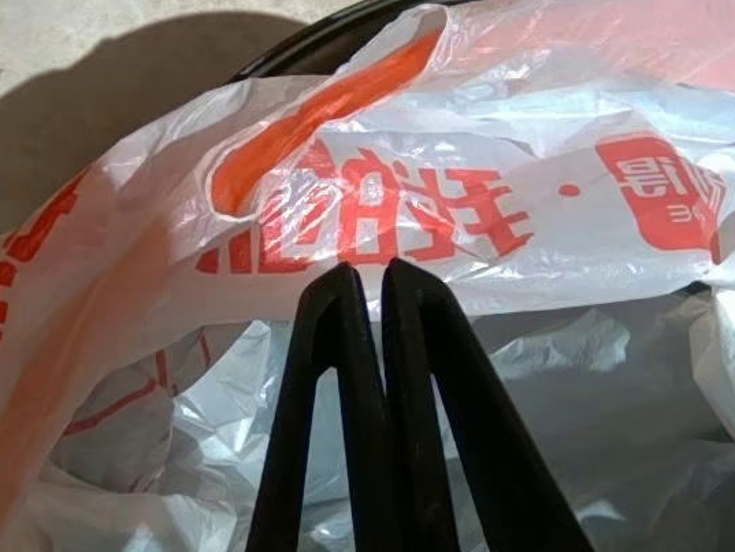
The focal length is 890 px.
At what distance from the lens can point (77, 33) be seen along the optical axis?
17.38 inches

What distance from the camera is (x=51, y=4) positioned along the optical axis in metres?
0.435

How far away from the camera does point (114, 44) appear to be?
0.449 meters

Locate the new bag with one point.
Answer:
(377,197)

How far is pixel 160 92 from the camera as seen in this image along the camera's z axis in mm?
463

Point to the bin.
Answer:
(403, 0)

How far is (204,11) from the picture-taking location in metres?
0.462

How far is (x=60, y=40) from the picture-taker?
0.439 m

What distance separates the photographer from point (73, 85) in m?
0.444

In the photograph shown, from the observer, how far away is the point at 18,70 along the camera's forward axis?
1.422ft
